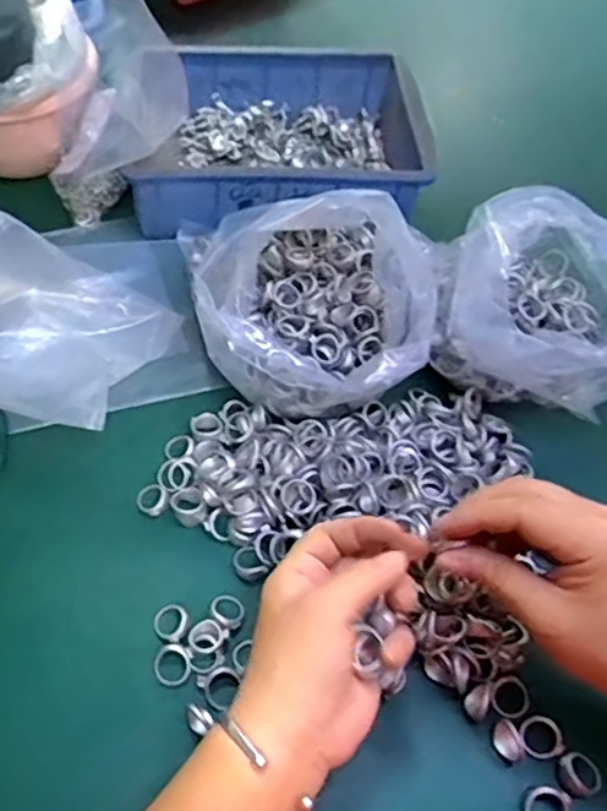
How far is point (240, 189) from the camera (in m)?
0.57
